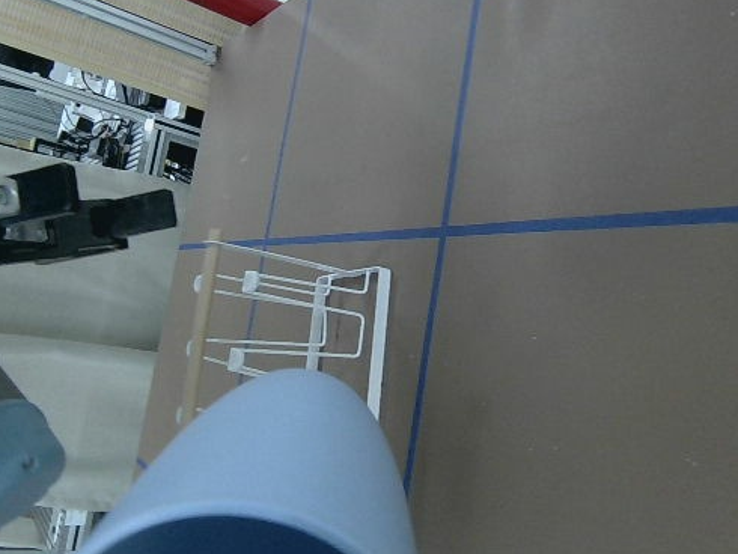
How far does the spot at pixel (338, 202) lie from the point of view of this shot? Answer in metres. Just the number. 0.836
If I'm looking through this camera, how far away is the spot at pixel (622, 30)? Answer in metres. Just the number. 0.517
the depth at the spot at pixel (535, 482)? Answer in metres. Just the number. 0.512
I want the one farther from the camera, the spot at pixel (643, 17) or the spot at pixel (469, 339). spot at pixel (469, 339)
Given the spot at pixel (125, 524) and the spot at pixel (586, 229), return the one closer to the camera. spot at pixel (125, 524)
